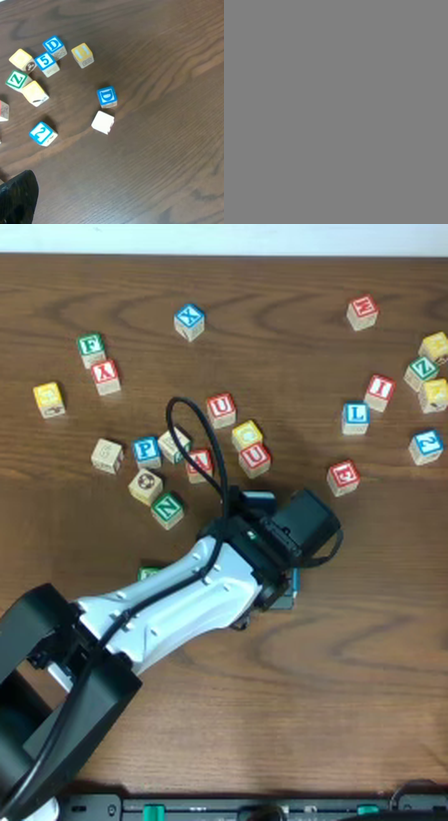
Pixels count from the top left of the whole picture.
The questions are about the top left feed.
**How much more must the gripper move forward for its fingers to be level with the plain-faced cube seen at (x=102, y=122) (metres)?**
Roughly 0.244 m ahead of the tips.

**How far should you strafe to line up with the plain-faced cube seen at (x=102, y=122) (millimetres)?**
Approximately 58 mm left.

